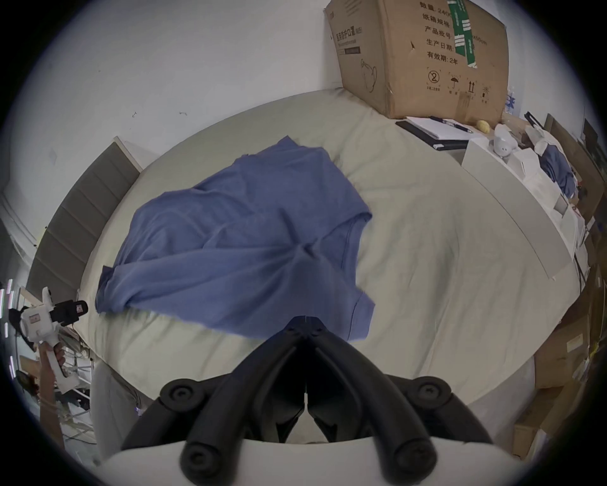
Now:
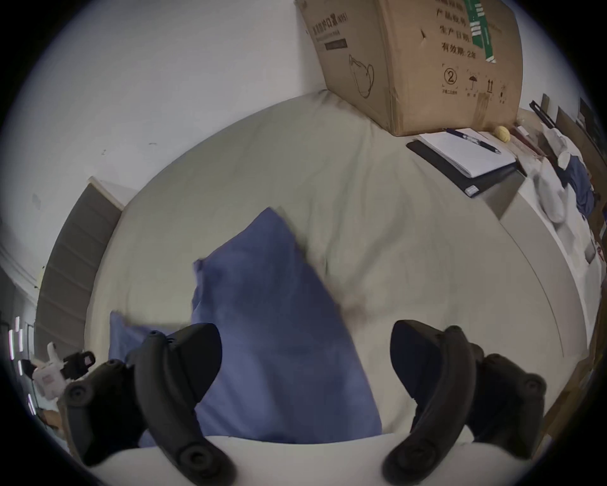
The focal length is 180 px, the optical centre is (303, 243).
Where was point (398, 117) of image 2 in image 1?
[391, 104]
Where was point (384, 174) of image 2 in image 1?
[374, 134]
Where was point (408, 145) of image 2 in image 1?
[396, 123]
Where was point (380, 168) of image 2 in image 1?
[372, 131]
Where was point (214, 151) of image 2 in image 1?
[243, 122]
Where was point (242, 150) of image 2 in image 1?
[269, 120]
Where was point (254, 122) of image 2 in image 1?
[278, 105]
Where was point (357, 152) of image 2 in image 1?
[357, 123]
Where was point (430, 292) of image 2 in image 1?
[401, 186]
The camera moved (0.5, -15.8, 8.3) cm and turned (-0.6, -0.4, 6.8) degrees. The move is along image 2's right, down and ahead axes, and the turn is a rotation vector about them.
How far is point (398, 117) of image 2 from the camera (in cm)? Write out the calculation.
In image 1: (391, 104)
Lens distortion: too large to triangulate
Depth by eye: about 27.0 cm
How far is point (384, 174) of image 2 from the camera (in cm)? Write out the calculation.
In image 1: (374, 134)
Lens distortion: too large to triangulate
Depth by eye: about 25.1 cm
